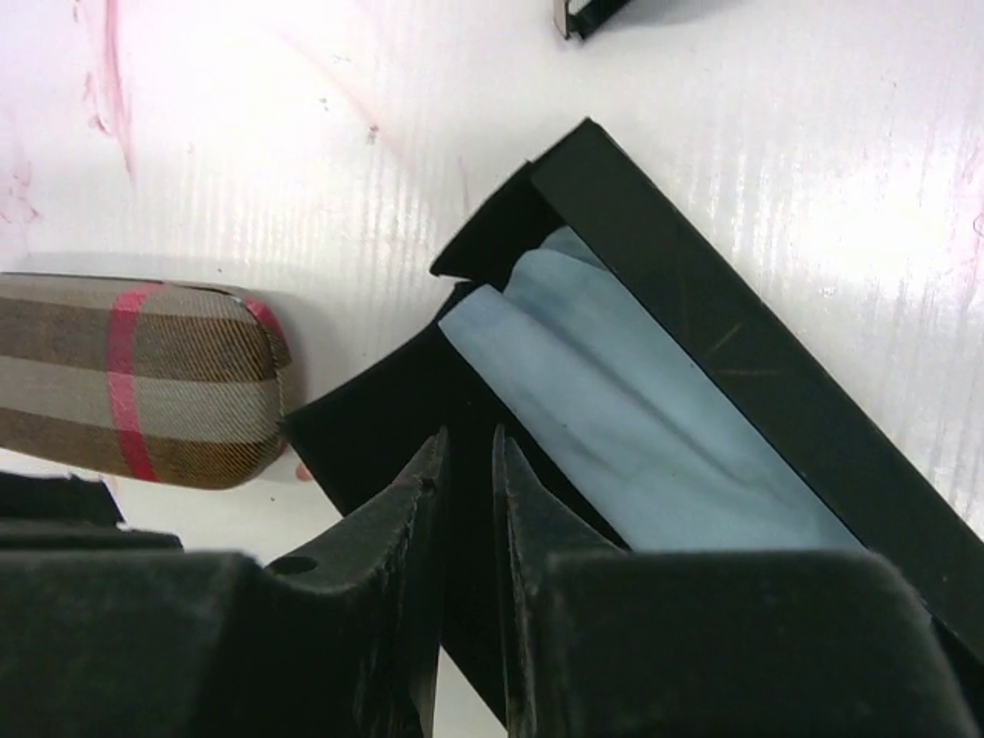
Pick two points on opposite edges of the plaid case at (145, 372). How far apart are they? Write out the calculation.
Actual size ~ 6.0 cm
Edges: (137, 476), (152, 283)
Size in the image = sqrt((152 - 137)**2 + (476 - 283)**2) = 194 px
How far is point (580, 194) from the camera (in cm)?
13.3
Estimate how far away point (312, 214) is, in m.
0.188
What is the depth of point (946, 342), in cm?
13.6
